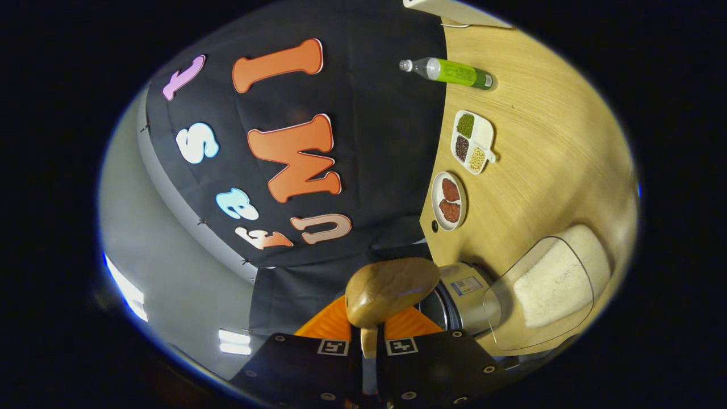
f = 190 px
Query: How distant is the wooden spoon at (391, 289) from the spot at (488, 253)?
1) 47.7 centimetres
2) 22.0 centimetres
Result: 1
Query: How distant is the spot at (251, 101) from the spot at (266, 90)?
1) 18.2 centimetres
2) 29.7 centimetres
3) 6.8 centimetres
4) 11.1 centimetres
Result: 3
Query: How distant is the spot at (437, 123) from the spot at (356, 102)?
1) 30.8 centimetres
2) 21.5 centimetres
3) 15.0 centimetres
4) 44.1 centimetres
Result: 1
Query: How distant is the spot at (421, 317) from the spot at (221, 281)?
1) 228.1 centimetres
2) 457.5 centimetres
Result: 1
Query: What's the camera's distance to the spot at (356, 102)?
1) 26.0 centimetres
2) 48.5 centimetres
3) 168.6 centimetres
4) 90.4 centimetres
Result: 2
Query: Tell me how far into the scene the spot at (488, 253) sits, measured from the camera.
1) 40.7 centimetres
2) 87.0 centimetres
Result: 1
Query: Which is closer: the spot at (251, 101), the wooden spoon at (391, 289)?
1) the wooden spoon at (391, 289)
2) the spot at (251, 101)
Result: 1
